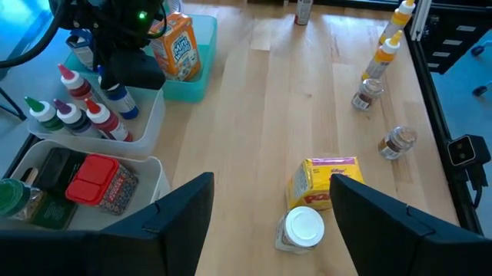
Which side of the white-lidded jar at <301, 225>, left or right from the camera's view, can a gripper come in from sideways with no risk of bumping the green-lidded jar at <29, 205>? -> Right
Which direction, right or left in the image, do you nudge the white-lidded jar at <301, 225> to move it farther from the green-lidded jar at <29, 205>? -> Right
